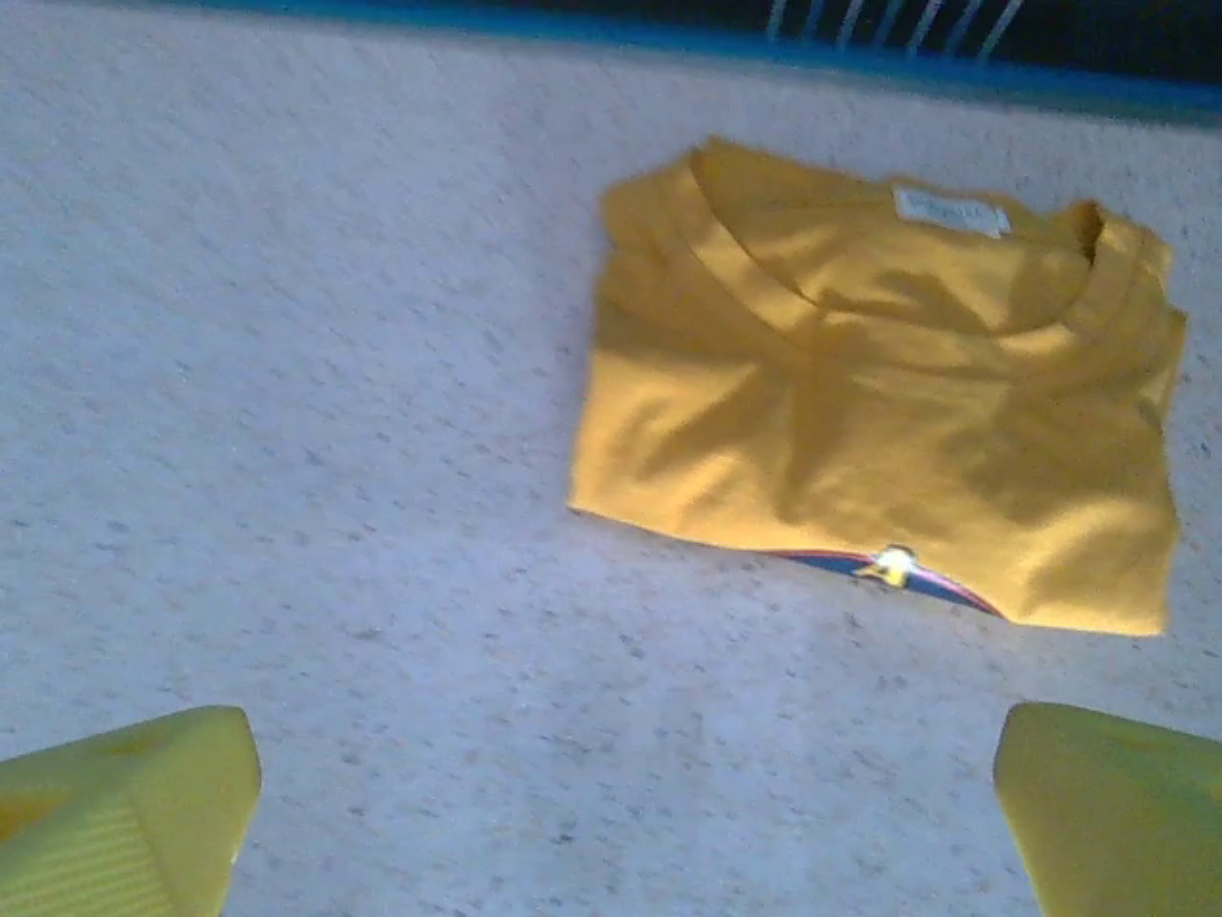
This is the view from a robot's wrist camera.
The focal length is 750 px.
Should the t-shirt seen at (902, 383) go down or up in the frame in order to reach the white label?
Answer:
up
From what you can see, is the t-shirt seen at (902, 383) too wide to fit between fingers opened to 9 centimeters? (Y/N)
Answer:
Y
right or left: to end up in the horizontal centre of the frame, which way does the t-shirt seen at (902, 383) move?
Answer:
left
